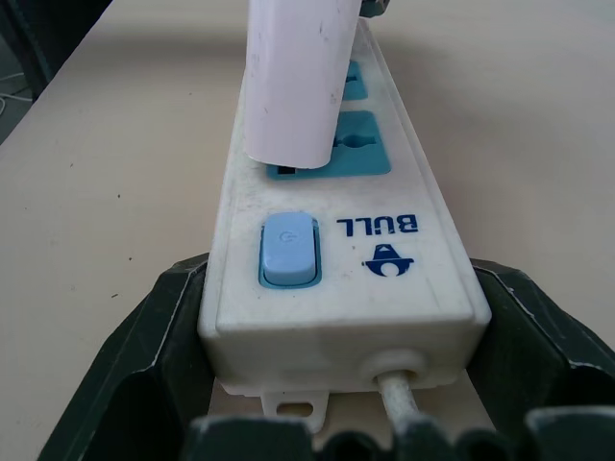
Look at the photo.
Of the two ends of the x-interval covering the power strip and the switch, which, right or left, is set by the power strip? Right.
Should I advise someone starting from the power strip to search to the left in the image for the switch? Yes.
